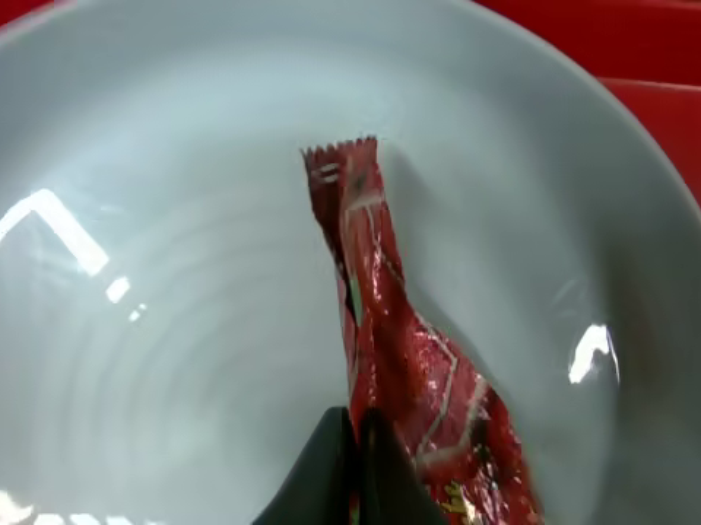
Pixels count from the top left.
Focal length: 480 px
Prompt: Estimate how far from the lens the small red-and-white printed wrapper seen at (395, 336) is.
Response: Roughly 10.3 centimetres.

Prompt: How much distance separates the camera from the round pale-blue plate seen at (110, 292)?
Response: The round pale-blue plate seen at (110, 292) sits about 10.3 centimetres away.

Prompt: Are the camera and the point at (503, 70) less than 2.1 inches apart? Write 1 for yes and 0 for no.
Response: 0

